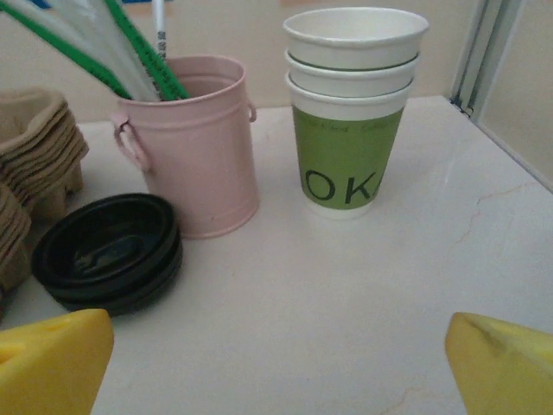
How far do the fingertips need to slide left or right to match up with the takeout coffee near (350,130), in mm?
right 46 millimeters

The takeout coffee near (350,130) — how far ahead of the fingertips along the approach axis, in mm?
~150 millimeters

